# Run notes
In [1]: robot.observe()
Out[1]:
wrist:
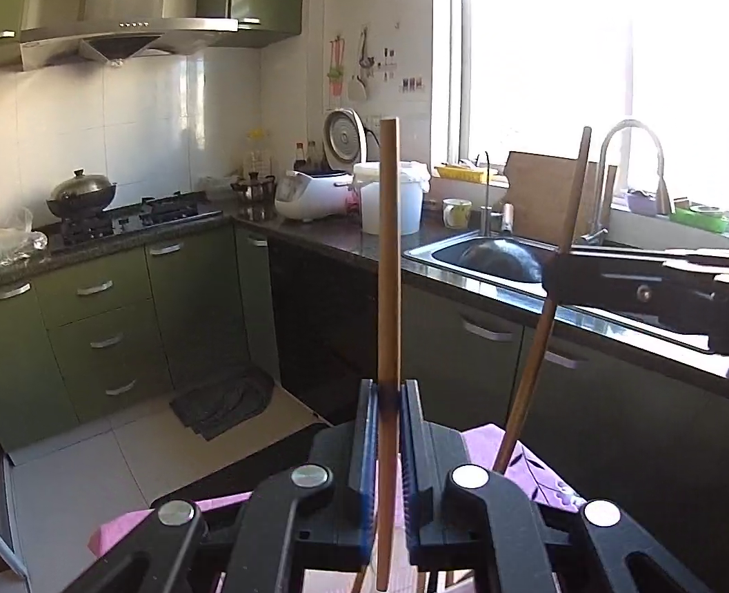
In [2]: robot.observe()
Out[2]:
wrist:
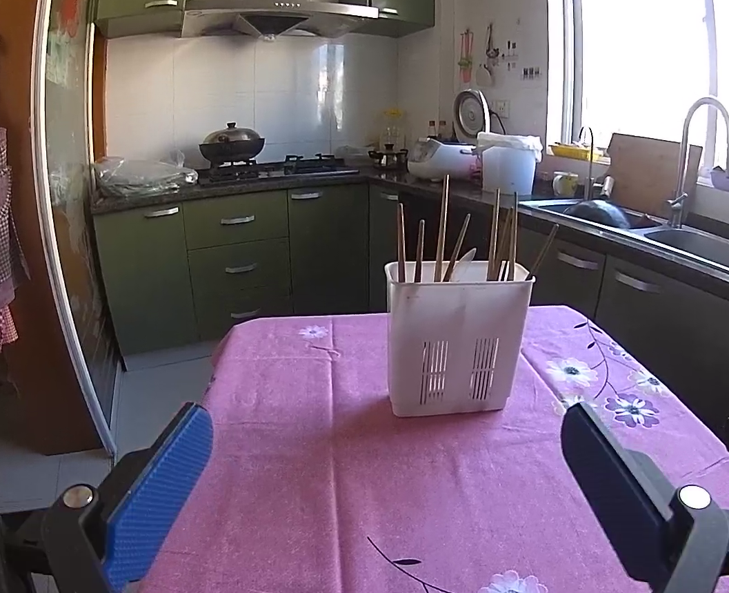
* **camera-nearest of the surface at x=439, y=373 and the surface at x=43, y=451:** the surface at x=439, y=373
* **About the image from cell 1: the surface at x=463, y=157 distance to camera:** 1.619 m
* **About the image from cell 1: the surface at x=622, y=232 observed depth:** 1.105 m
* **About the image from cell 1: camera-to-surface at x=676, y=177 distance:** 1.015 m
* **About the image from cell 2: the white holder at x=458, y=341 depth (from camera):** 0.409 m
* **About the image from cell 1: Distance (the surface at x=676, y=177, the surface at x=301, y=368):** 1.497 m
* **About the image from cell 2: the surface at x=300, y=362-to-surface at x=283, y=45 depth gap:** 1.491 m
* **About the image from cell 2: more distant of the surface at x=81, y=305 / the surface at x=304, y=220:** the surface at x=304, y=220
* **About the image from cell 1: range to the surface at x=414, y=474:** 0.083 m
